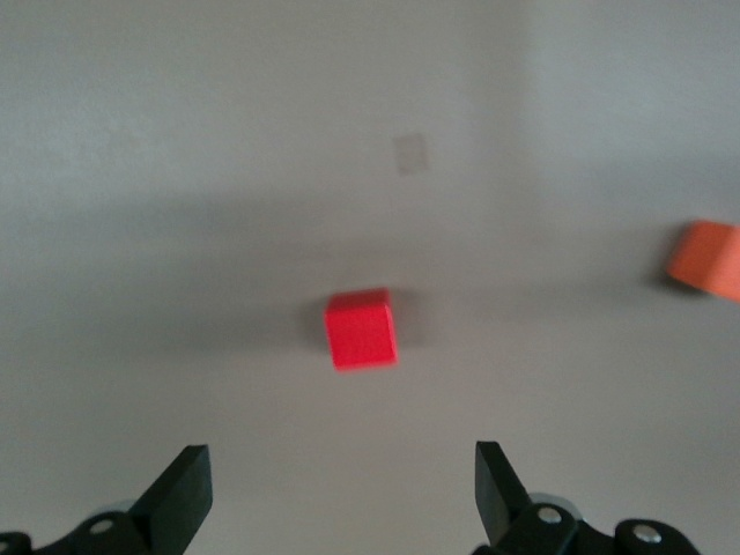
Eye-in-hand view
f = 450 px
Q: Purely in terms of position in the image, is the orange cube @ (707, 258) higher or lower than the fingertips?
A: In the image, the orange cube @ (707, 258) appears higher than the fingertips.
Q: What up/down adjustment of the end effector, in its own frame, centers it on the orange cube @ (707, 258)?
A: The up/down offset of the orange cube @ (707, 258) from the tool axis, in the gripper frame, is 6.5 cm up.
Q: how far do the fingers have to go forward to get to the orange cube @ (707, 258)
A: 17.7 cm.
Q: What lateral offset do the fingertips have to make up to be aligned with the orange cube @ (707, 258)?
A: 26.1 cm right to line up with the orange cube @ (707, 258).
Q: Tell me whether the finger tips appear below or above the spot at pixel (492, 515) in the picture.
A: The finger tips appear above the spot at pixel (492, 515) in the picture.
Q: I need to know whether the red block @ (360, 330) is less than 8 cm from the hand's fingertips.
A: No.
